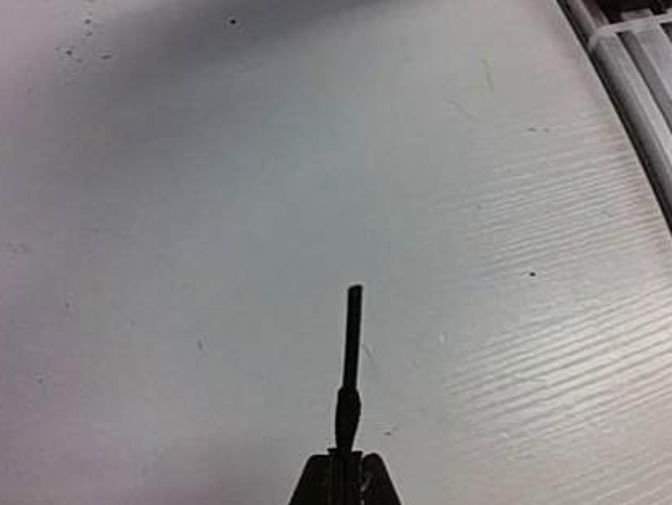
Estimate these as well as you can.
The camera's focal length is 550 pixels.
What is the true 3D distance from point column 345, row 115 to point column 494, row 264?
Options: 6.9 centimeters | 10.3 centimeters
10.3 centimeters

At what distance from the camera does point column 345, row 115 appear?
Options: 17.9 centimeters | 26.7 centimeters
26.7 centimeters

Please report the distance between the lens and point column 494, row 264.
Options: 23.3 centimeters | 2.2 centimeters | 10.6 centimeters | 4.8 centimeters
23.3 centimeters

